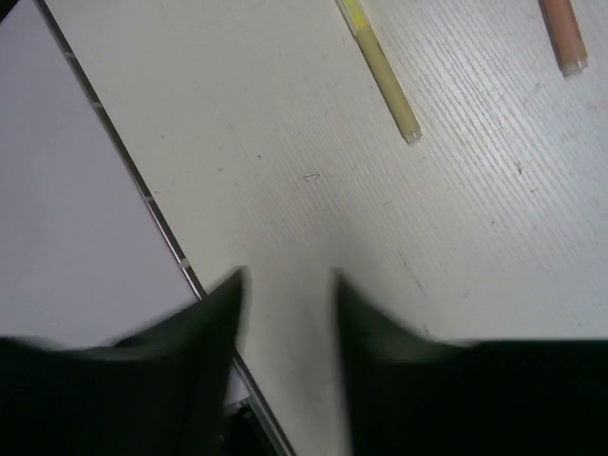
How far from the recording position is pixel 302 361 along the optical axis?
293 millimetres

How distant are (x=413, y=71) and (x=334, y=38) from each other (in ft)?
0.195

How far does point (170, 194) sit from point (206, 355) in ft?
0.825

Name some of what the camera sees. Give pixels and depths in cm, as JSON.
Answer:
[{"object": "pencil", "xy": [380, 71], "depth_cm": 24.4}]

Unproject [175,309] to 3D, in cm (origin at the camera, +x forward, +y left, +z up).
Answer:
(32.1, 11.2, -6.5)

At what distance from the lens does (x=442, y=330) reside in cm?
25.8

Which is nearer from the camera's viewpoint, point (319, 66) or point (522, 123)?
point (522, 123)

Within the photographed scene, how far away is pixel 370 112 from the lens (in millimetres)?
255

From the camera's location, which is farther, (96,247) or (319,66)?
(96,247)

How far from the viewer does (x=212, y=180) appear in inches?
11.70

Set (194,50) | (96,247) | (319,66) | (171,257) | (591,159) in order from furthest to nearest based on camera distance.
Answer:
(96,247), (171,257), (194,50), (319,66), (591,159)

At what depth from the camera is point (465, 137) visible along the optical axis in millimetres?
239

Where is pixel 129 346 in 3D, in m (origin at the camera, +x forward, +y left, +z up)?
(0.073, 0.034, -0.022)

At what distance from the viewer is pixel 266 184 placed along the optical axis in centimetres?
28.4

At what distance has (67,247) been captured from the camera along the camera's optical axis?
351mm

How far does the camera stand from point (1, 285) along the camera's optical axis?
1.267 ft

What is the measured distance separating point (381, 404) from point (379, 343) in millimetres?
23

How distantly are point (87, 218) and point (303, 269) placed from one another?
21.0 cm
